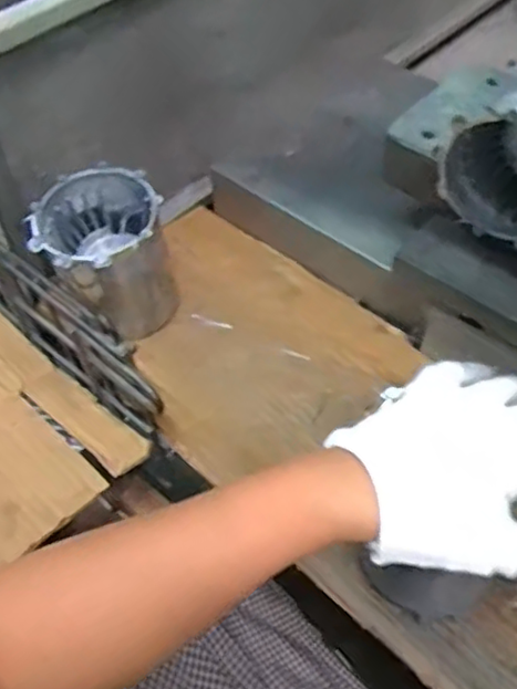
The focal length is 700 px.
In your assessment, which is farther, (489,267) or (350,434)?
(489,267)

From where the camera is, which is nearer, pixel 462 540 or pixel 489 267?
pixel 462 540

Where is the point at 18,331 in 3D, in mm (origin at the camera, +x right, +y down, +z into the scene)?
(-214, -12, 621)

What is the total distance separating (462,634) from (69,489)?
289 mm

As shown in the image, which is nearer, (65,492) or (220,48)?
(65,492)

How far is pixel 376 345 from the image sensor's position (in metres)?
0.591

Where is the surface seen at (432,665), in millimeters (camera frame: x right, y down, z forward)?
(108, 200, 432)

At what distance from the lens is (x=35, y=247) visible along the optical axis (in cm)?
51.3

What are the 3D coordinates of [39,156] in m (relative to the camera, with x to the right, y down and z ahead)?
(-0.184, -0.158, 0.590)

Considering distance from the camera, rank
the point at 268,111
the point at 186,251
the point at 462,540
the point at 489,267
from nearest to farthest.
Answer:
1. the point at 462,540
2. the point at 489,267
3. the point at 186,251
4. the point at 268,111

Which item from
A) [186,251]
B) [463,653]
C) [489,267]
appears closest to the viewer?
[463,653]

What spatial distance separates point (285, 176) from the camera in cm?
62.8

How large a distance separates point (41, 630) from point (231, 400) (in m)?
0.256

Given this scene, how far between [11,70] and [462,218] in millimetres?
343

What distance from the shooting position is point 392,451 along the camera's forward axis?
37.1 centimetres

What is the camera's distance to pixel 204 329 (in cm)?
60.2

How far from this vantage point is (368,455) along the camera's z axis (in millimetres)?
368

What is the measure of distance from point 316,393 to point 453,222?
0.554ft

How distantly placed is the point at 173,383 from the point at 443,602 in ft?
0.833

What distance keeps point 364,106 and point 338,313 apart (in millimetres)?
249

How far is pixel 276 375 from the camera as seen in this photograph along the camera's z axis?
0.575m

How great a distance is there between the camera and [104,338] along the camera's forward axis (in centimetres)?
48.5

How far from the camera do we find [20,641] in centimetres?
32.5
